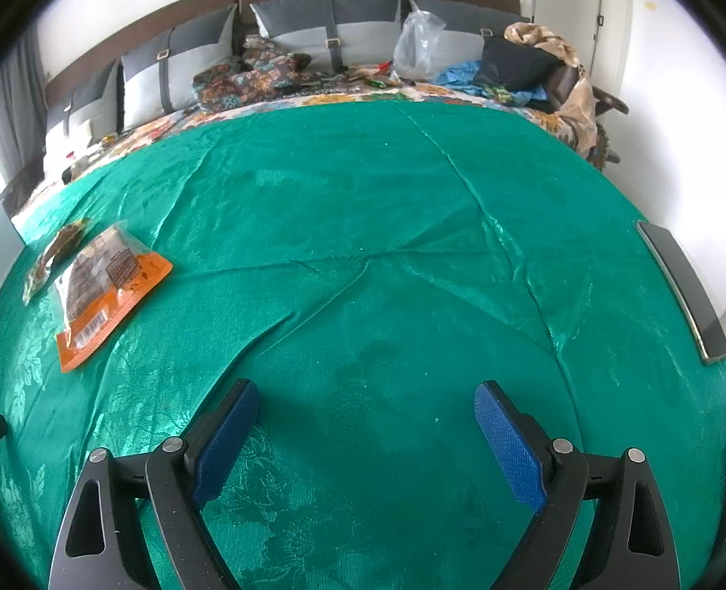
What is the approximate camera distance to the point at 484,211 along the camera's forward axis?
7.34 inches

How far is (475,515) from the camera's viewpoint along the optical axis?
0.258 feet

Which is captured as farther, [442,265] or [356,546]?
[442,265]

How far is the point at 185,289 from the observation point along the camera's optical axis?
147mm

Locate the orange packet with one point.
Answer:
[104, 294]

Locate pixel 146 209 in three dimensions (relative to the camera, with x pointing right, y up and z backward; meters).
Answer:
(-0.200, 0.080, -0.210)

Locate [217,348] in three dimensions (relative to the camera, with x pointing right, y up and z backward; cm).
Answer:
(-6.8, -2.5, -12.4)

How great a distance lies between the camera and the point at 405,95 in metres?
0.661

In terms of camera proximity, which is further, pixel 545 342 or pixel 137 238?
pixel 137 238

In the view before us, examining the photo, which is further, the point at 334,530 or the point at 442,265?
the point at 442,265

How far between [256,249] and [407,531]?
0.161 metres

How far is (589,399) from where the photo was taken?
102mm

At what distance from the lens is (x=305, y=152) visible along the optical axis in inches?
9.81

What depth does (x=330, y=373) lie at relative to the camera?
0.117 meters

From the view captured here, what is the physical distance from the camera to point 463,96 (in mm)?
702

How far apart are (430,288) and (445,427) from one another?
68mm

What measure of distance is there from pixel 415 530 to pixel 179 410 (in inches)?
4.24

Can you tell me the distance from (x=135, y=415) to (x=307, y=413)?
8.8 cm
